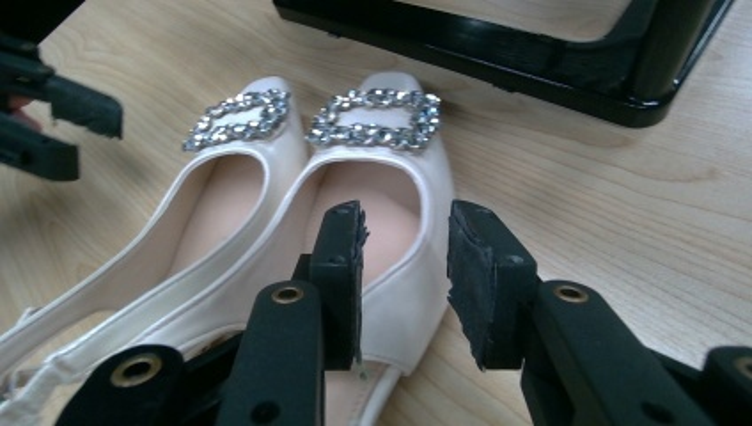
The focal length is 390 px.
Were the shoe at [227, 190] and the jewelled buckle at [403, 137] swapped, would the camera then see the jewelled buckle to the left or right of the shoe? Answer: Left
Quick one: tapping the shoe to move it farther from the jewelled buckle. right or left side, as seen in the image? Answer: Right
